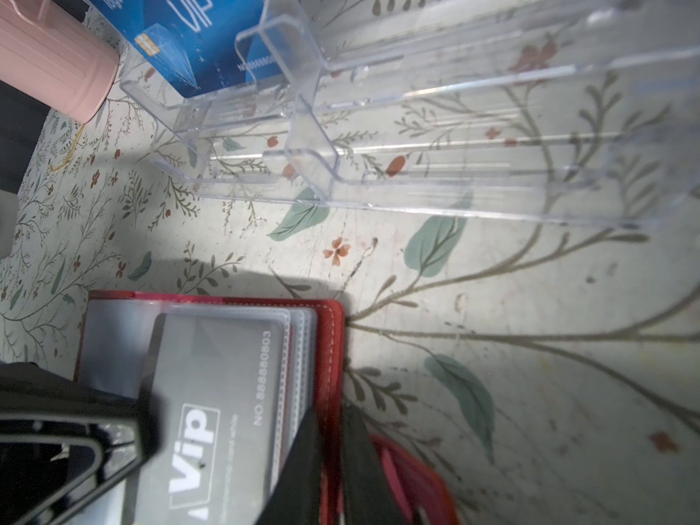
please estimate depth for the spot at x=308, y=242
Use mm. 125 millimetres.
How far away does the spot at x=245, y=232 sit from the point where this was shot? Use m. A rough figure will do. 0.15 metres.
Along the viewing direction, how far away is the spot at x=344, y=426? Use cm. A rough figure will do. 9 centimetres.
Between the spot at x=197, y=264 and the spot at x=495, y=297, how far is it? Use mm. 145 millimetres.
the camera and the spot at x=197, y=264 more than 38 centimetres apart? No.
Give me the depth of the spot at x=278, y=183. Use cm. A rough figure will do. 14 centimetres.
